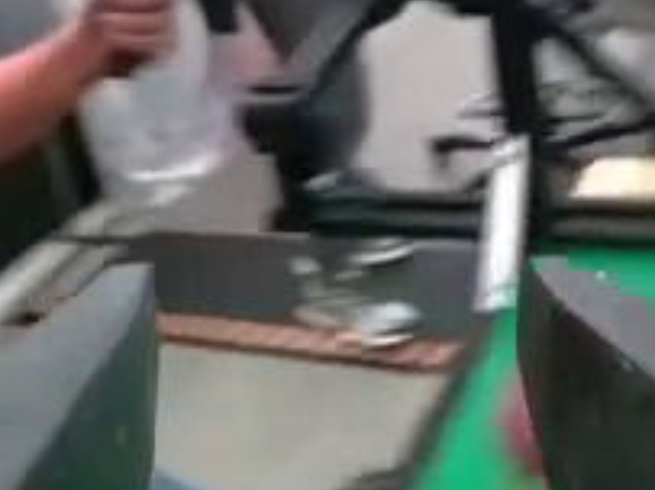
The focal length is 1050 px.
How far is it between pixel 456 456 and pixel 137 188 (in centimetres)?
310.1

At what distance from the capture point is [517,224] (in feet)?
3.152

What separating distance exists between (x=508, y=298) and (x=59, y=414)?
90.0 centimetres

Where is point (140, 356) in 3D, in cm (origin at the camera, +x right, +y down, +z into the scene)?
(-1.7, 1.0, 9.3)

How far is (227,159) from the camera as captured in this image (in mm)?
3926

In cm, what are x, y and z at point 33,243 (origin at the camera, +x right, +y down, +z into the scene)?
(-99.1, -0.7, 349.3)

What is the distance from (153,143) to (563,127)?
2.885 meters

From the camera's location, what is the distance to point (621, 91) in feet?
3.039

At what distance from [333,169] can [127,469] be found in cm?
103.1

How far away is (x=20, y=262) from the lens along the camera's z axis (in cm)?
344.9

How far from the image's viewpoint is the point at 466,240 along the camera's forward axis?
1081 mm

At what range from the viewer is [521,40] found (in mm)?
913

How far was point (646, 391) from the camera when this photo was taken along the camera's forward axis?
88 mm

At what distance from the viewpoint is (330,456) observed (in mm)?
2326

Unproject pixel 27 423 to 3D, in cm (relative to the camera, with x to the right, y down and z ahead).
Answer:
(-2.0, 1.2, 7.0)

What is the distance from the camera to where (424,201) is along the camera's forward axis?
1133mm
